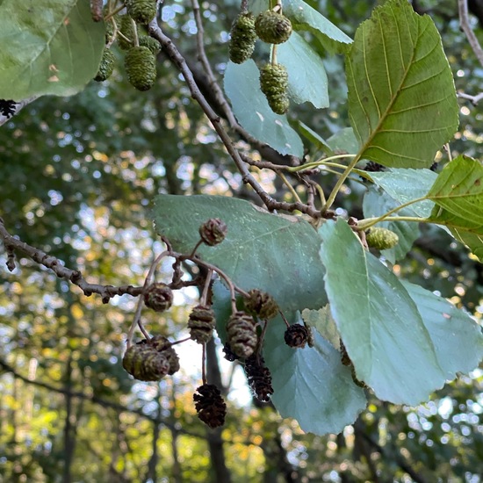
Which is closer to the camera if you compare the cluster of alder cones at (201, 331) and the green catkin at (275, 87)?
cluster of alder cones
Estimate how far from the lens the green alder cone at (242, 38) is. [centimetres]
38.4
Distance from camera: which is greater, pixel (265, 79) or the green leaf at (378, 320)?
pixel (265, 79)
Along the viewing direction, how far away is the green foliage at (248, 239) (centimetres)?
33.2
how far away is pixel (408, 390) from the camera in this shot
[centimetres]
29.9
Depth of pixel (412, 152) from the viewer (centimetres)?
33.1
